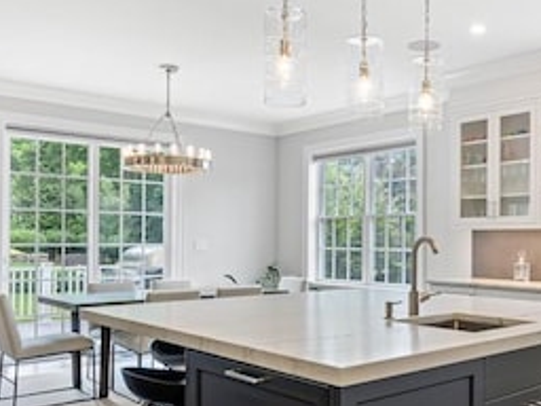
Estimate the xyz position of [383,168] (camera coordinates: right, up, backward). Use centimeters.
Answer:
(123, 37, -677)

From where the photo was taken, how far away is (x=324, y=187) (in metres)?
7.56

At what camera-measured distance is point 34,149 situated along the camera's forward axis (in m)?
6.59

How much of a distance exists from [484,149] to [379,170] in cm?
175

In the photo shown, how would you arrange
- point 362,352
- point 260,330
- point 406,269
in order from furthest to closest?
point 406,269, point 260,330, point 362,352

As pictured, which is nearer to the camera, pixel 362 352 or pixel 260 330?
pixel 362 352

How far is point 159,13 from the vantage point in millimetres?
4282

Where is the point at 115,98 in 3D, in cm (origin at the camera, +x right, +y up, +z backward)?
(-153, 105, -685)

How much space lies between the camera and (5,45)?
201 inches

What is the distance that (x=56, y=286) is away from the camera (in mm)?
6633

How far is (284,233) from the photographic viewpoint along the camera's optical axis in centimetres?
800

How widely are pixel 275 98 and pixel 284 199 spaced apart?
511cm

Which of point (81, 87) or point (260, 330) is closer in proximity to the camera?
point (260, 330)

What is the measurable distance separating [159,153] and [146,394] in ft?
10.7

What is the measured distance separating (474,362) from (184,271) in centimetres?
561

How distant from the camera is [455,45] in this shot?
15.2 ft

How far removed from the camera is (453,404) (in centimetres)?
189

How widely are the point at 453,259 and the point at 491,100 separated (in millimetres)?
1418

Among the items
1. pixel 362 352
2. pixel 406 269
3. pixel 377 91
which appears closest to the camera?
pixel 362 352

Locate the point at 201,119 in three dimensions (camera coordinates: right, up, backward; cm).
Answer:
(-73, 93, -749)

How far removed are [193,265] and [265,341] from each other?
217 inches

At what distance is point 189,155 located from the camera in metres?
5.47

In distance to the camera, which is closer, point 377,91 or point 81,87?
point 377,91
